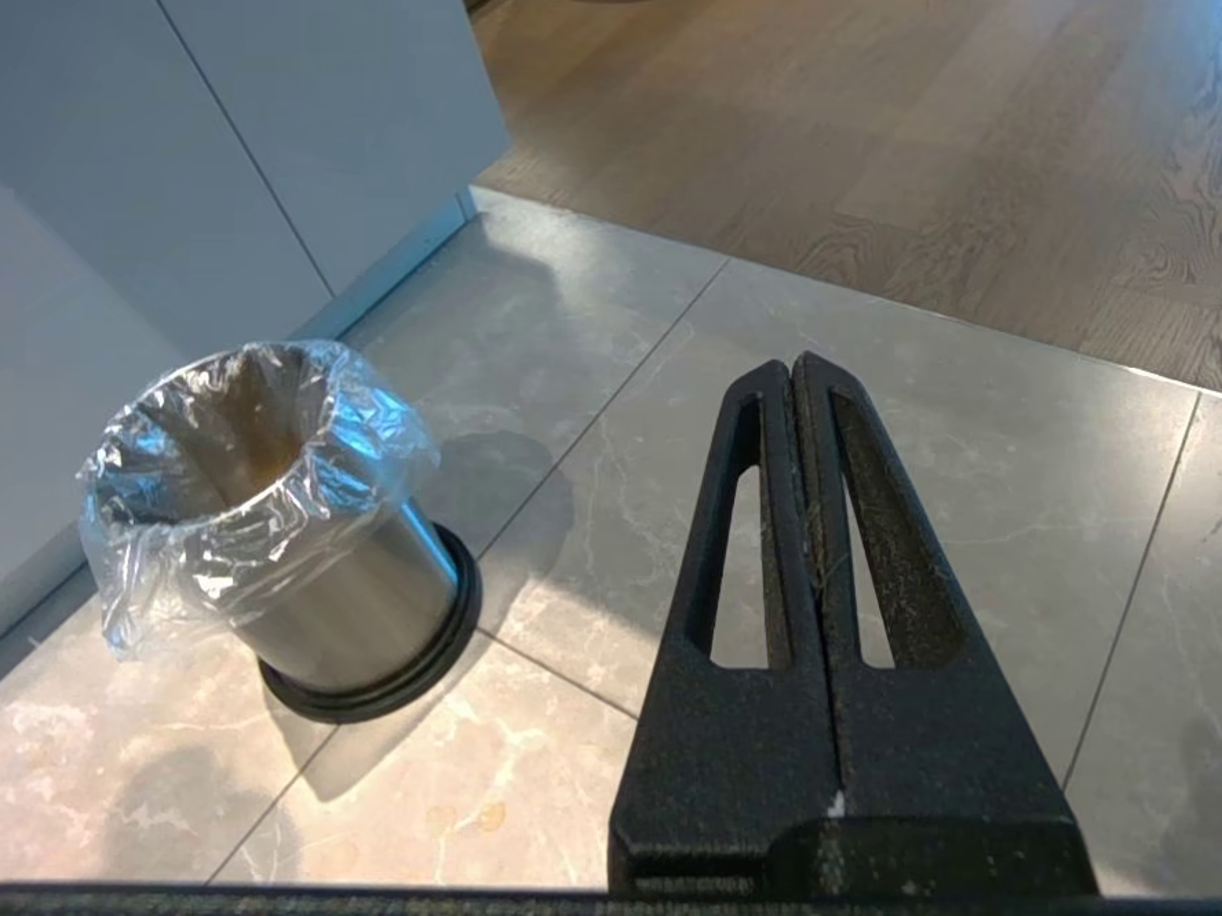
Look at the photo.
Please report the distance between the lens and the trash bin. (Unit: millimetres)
roughly 623 millimetres
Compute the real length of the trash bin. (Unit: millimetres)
roughly 346 millimetres
